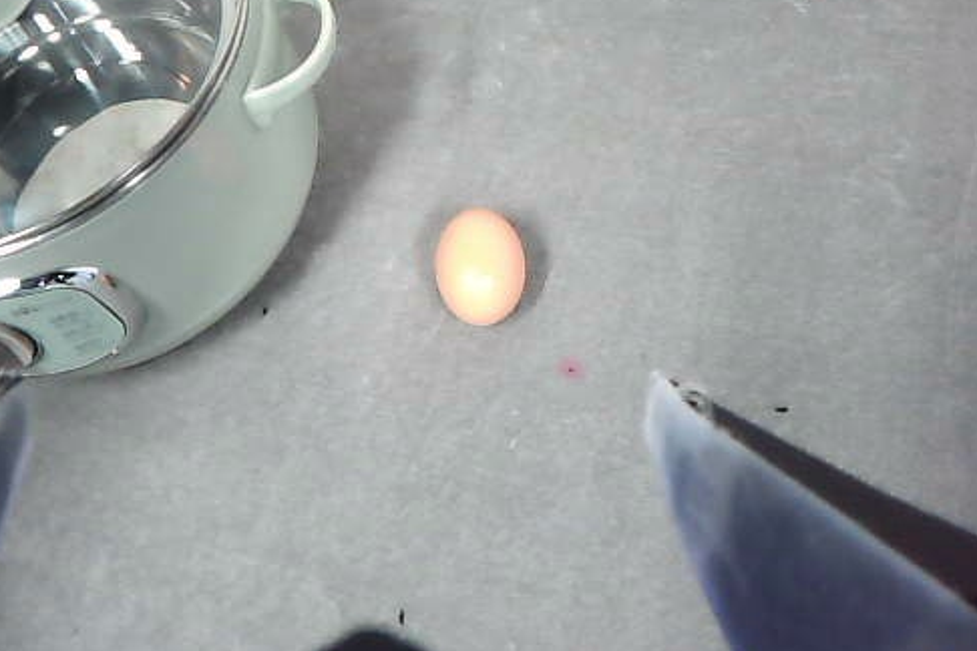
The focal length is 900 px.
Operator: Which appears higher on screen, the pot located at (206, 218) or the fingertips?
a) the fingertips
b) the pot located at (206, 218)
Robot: b)
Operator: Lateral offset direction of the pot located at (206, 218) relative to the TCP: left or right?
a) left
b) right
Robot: a)
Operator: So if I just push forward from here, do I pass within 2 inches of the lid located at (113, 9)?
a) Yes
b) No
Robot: b)
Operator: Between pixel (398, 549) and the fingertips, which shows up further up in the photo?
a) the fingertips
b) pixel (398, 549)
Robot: a)
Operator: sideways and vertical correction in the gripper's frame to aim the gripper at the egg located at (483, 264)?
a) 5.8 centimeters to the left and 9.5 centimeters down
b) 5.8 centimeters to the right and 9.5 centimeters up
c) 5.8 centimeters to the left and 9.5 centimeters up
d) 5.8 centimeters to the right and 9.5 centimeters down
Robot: d)
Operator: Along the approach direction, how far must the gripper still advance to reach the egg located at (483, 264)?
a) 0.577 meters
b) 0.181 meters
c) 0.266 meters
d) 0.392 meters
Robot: c)
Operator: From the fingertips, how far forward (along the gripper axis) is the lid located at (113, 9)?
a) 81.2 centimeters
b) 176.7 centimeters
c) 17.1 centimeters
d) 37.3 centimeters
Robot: d)
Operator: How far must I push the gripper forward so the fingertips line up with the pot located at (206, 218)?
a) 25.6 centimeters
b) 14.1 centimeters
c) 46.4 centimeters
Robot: a)
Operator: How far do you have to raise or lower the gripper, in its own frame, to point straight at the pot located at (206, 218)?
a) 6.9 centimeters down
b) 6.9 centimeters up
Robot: a)
